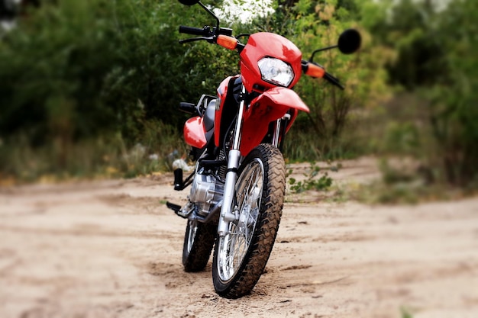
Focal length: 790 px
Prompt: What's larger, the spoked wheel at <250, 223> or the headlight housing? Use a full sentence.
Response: Between the spoked wheel at <250, 223> and the headlight housing, the one that would be longer end to end is the spoked wheel.

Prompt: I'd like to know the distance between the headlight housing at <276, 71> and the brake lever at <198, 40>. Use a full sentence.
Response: The distance of the headlight housing at <276, 71> from the brake lever at <198, 40> is about 0.45 m.

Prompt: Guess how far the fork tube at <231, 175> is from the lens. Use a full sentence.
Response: The distance between the lens and the fork tube at <231, 175> is 3.39 m.

